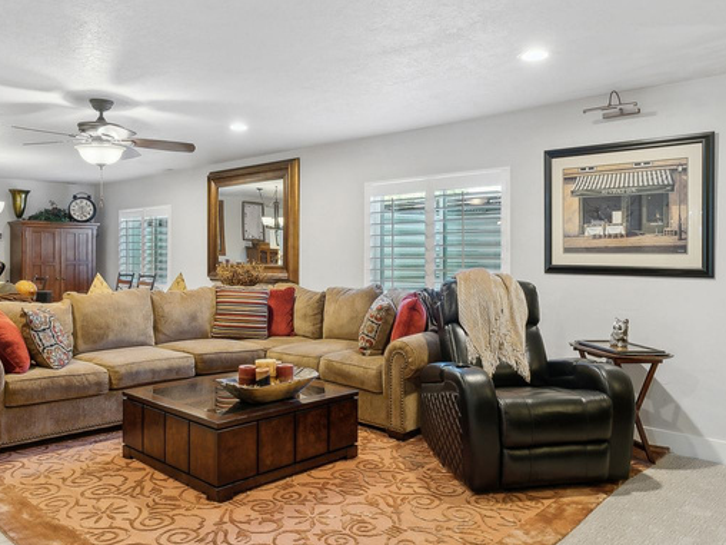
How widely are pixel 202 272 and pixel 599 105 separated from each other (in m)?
5.21

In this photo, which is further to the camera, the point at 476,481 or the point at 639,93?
the point at 639,93

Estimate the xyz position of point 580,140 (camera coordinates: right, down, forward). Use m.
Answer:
(1.57, -0.95, 4.50)

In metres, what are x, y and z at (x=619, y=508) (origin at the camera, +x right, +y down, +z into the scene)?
(1.29, 1.18, 3.19)

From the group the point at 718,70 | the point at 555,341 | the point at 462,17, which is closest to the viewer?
the point at 462,17

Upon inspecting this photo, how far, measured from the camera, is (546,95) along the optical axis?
438 centimetres

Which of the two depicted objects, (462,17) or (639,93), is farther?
(639,93)

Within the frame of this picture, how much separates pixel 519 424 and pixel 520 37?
2.01 metres

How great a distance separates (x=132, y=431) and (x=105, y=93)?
235 centimetres

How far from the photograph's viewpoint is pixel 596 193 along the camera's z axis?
4.40 m

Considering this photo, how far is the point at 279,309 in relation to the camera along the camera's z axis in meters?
5.92

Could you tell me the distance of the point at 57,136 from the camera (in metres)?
5.93

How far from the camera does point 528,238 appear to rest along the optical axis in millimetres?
4804

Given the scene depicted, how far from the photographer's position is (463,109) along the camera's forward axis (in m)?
4.79

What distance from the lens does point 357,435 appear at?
418 cm

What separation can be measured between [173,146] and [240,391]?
107 inches

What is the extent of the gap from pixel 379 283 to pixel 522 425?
270 cm

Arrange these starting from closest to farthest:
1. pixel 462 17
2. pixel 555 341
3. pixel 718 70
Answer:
pixel 462 17 → pixel 718 70 → pixel 555 341

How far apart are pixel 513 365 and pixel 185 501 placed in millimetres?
2034

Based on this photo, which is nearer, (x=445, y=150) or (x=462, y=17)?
(x=462, y=17)

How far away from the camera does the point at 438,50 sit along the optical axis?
345cm

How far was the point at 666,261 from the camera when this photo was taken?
13.6 ft

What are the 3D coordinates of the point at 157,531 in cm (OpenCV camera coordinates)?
(-94, 118, 283)
